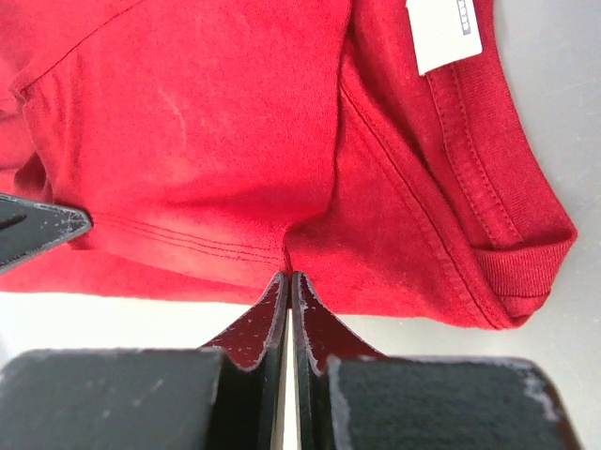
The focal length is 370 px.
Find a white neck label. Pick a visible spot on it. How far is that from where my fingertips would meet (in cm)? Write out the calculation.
Where the fingertips would meet: at (291, 278), depth ≈ 14.9 cm
White neck label: at (446, 33), depth ≈ 12.3 cm
Forward = object depth - fingertip depth = 12.3 - 14.9 = -2.6 cm
Right of the fingertips ≈ 5.3 cm
Down from the fingertips ≈ -8.6 cm
Straight-line distance = √(forward² + right² + down²) = √((-2.6)² + 5.3² + (-8.6)²) = 10.4 cm
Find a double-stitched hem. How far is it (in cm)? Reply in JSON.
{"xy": [188, 239], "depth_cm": 19.3}
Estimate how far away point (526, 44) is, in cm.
12.3
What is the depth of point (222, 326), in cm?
22.9
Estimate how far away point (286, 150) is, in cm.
16.2
